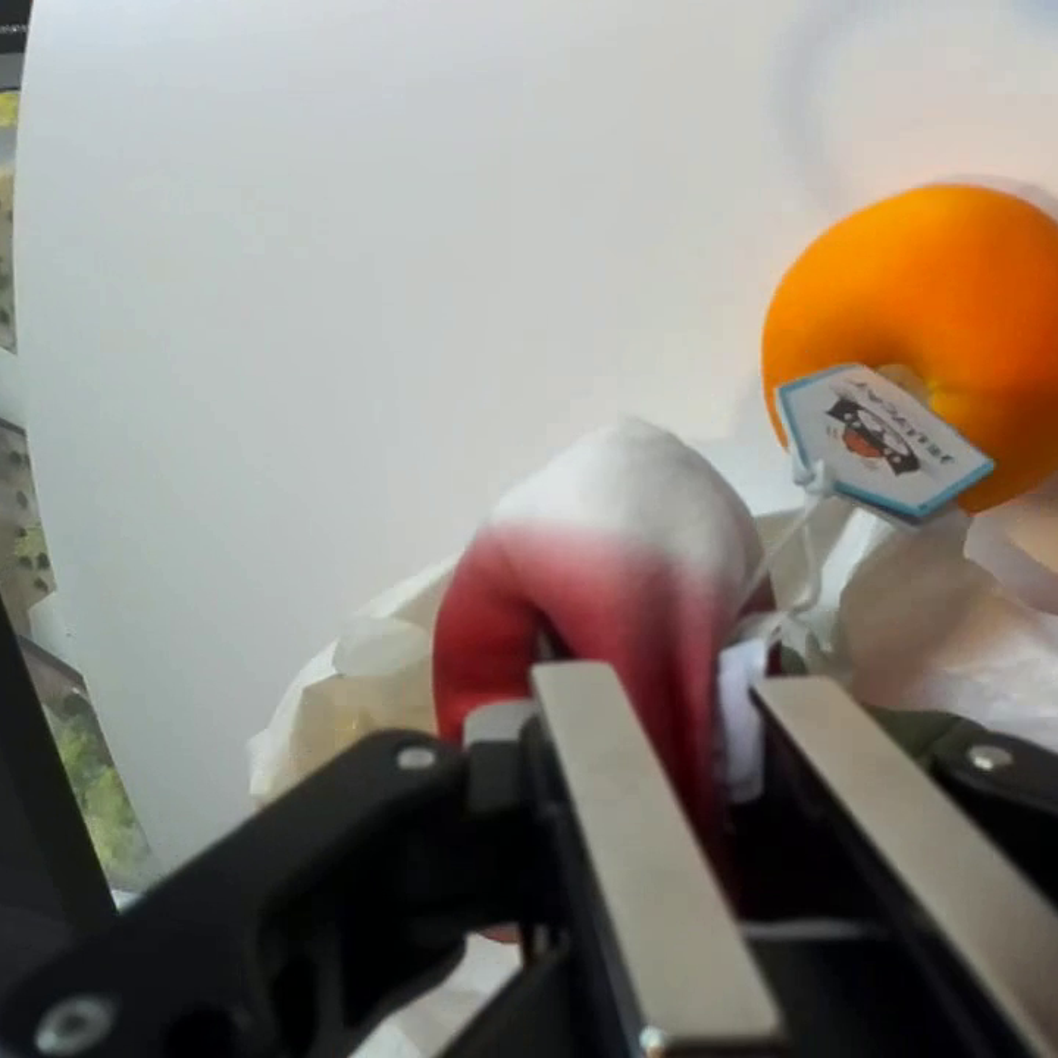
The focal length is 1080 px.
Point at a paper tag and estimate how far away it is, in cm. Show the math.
Location: (863, 428)
Endpoints: (794, 381), (948, 503)
Span in pixels = √((948 − 794)² + (503 − 381)²) = 196 px
Actual span ≈ 4.0 cm
Depth = focal length × actual span ÷ span in pixels = 1080 × 4.0 ÷ 196 = 22.0 cm
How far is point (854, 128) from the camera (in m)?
0.27
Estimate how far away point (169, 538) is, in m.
0.56
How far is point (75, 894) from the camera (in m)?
1.24
